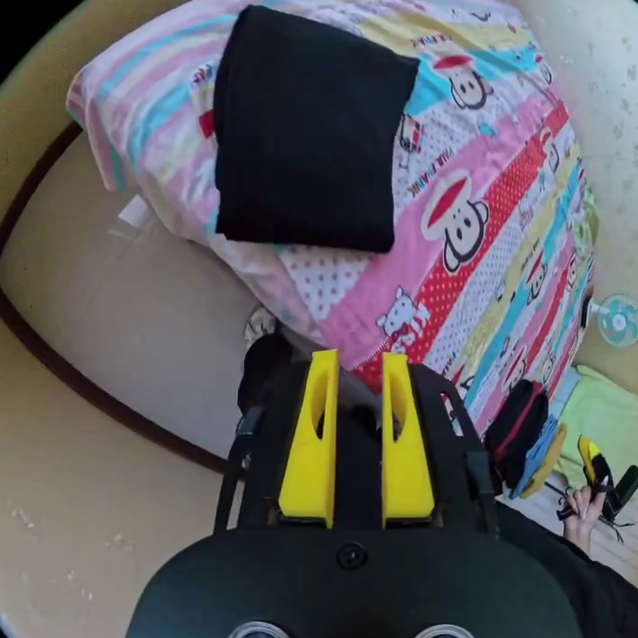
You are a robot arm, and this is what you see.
Pixel column 409, row 217 vs pixel column 457, row 309: is the first one farther from the camera? Reply YES or NO. NO
Camera distance of pixel column 269, row 181? 0.259 meters
How far off is pixel column 523, row 184 from whoever took this picture? 0.485 meters
Depth reading at pixel column 420, row 506? 0.051 meters
Distance of pixel column 392, row 234 from the lens? 0.325 meters
Camera-to-pixel column 386, row 160 range? 0.297 meters
